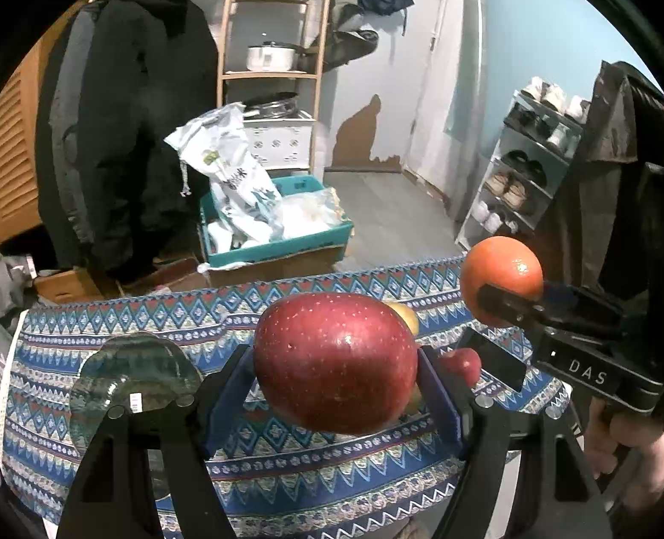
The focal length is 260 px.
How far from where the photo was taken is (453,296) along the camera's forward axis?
494mm

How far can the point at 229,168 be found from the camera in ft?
1.822

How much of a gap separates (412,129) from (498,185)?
0.964 m

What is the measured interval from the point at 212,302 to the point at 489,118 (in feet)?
5.133

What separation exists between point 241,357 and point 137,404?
33.7 centimetres

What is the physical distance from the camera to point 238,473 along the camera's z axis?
22.5 centimetres

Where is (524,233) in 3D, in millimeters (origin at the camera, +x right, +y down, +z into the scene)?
(850, -167, 919)

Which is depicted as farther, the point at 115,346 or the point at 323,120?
the point at 323,120

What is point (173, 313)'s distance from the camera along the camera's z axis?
368mm

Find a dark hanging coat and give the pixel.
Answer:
[122,140]

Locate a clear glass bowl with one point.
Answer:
(134, 374)

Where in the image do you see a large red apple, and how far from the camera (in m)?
(335, 362), 0.082 m

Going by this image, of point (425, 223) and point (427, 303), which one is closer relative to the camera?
point (427, 303)

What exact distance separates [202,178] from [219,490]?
66.0cm

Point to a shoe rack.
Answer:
(518, 174)

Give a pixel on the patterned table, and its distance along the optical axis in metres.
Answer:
(292, 460), 0.242 metres

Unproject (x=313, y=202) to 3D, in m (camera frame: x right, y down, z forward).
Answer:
(-0.043, -0.157, 0.599)

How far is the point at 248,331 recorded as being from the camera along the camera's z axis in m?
0.356

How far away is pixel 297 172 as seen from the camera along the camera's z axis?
79.6cm

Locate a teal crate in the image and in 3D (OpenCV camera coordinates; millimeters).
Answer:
(276, 247), at (-121, -49, 563)

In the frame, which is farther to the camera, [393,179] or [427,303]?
[393,179]

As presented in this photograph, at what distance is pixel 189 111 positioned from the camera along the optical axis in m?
0.479

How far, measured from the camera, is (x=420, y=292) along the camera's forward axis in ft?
1.582
